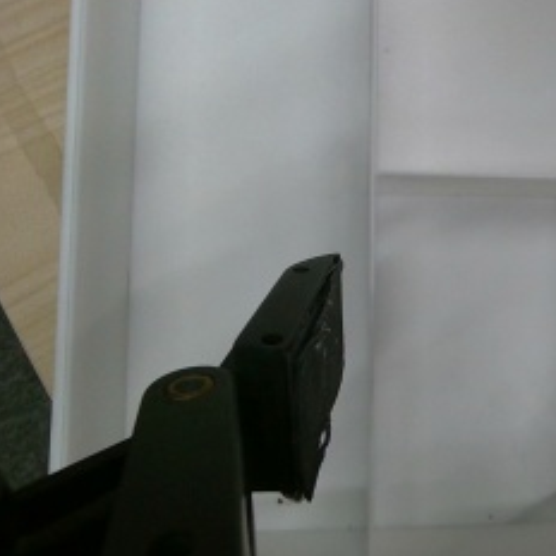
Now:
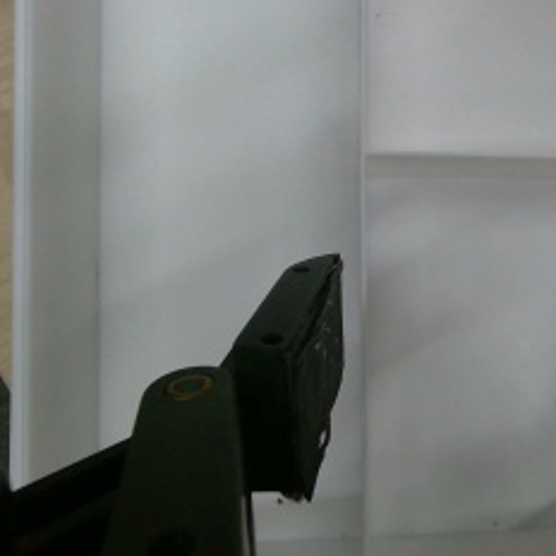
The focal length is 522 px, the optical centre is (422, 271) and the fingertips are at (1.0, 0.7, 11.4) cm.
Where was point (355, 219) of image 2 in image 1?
[364, 229]
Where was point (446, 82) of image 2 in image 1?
[449, 109]
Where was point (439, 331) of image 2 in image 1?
[441, 334]
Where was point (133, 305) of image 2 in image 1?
[159, 303]
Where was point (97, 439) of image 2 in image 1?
[123, 431]
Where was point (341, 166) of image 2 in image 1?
[352, 183]
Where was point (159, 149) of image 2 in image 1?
[187, 164]
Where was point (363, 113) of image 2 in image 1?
[373, 137]
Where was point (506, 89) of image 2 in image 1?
[502, 116]
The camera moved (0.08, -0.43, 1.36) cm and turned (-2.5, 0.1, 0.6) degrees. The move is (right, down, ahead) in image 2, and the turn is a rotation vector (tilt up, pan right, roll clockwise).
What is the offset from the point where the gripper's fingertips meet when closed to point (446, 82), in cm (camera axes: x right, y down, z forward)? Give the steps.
Match in image 1: (449, 109)
Lens distortion: small
With the camera's turn undone = (449, 109) rotated by (2.5, -0.1, -0.6) degrees = (447, 83)
Shift in x = 447 - 446 = 1 px, too small to triangulate
Depth by eye ≈ 15.3 cm
Right of the camera = (x - centre x) × depth / focal length = (446 - 422) × 15.3 / 522 = 0.7 cm
Down from the camera = (y - centre y) × depth / focal length = (82 - 271) × 15.3 / 522 = -5.5 cm
From the fingertips = (right, down, depth) - fingertips = (0.7, -5.5, 15.3) - (1.0, 0.7, 11.4) = (-0.3, -6.2, 3.9) cm
Between the fingers? no
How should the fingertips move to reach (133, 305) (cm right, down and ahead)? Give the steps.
Match in image 1: (159, 303)
Lens distortion: small
With the camera's turn undone = (159, 303) rotated by (2.5, -0.1, -0.6) degrees = (159, 283)
Shift in x = 159 - 133 = 26 px
Pixels from centre = 159 - 422 = -263 px
Depth = (focal length × move right - pixels from centre × move ahead) / shift = (522 × 0.08 - (-263) × 1.36) / 26 = (41.76 - (-357.68)) / 26 = 399.44 / 26 = 15.4 cm
Right of the camera = (x - centre x) × depth / focal length = (133 - 422) × 15.4 / 522 = -8.5 cm
Down from the camera = (y - centre y) × depth / focal length = (305 - 271) × 15.4 / 522 = 1.0 cm
From the fingertips = (right, down, depth) - fingertips = (-8.5, 1.0, 15.4) - (1.0, 0.7, 11.4) = (-9.5, 0.3, 4.0) cm
Between the fingers? no
